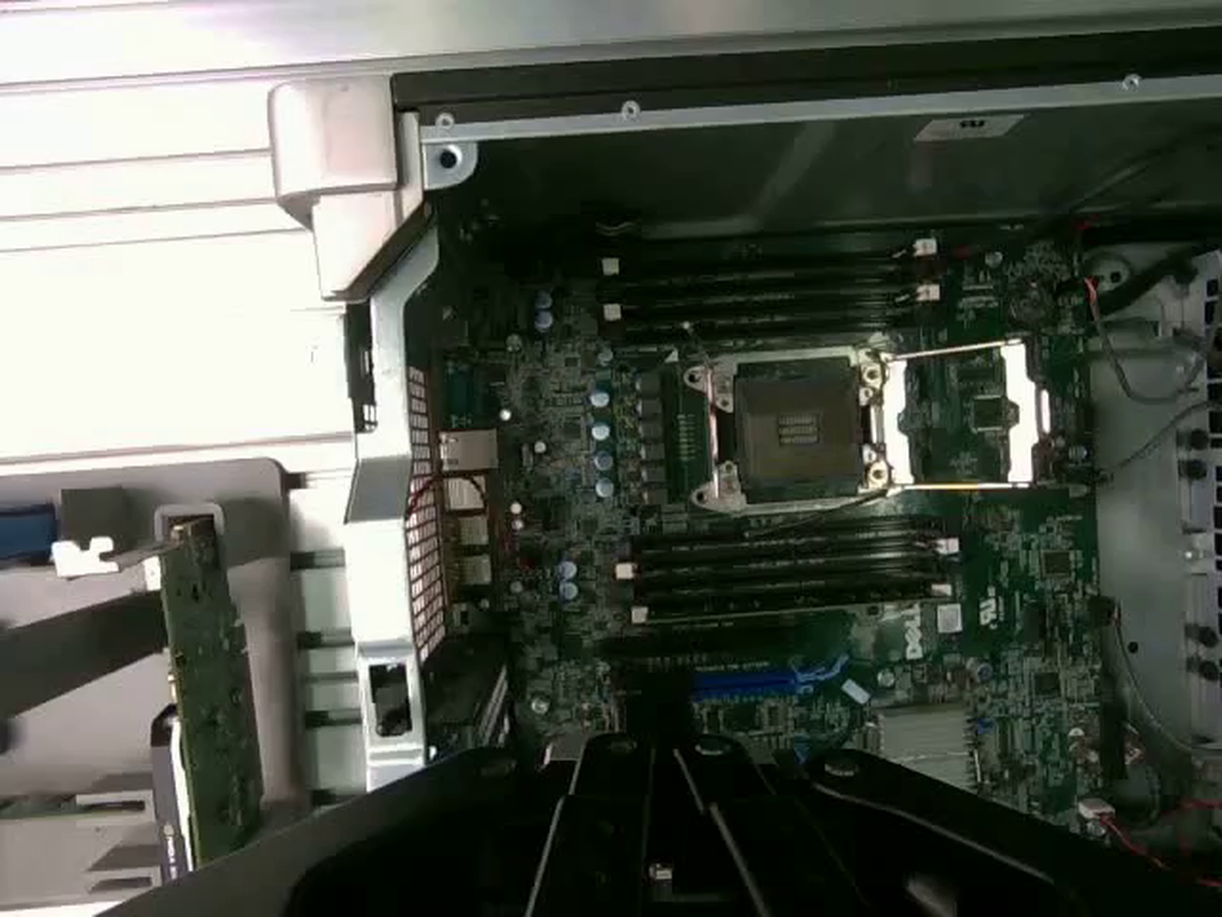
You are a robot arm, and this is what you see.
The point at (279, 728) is 0.0 cm above the work surface.
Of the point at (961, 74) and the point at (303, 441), the point at (961, 74) is higher.
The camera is 36.8 cm above the work surface.
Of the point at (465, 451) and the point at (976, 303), the point at (465, 451) is higher.
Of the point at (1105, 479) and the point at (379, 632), the point at (379, 632) is higher.
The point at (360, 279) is 16.1 cm above the work surface.
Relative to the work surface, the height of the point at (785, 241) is 1.9 cm.
